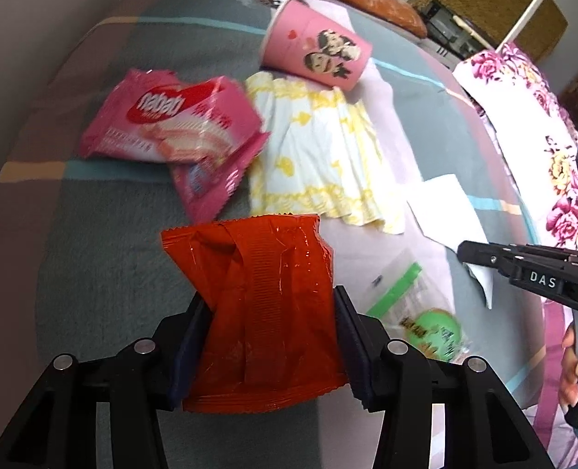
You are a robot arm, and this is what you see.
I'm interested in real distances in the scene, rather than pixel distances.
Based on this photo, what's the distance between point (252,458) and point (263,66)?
29.7 centimetres

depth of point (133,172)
15.2 centimetres

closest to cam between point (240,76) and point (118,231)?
point (118,231)

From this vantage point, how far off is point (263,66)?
22.6 centimetres

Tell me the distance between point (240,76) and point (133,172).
12.6 centimetres

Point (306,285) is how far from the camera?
10.7 centimetres

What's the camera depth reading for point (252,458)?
11.9 centimetres

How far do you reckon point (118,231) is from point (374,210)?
17.1 centimetres

